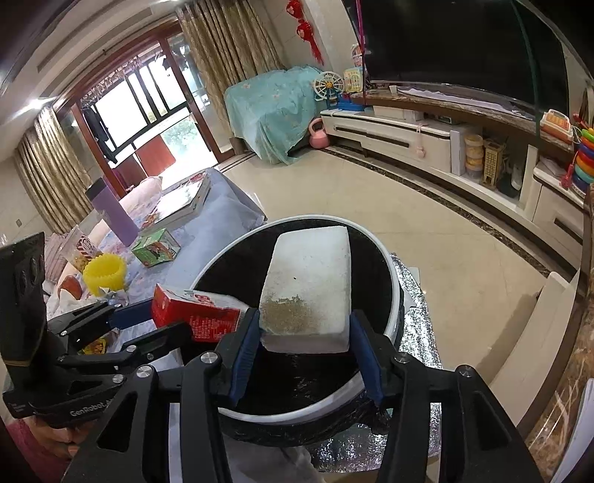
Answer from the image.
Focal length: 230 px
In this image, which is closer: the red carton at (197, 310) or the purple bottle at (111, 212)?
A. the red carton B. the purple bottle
A.
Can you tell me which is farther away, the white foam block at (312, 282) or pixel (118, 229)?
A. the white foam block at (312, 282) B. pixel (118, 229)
B.
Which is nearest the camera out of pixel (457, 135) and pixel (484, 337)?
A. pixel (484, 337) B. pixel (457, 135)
A.
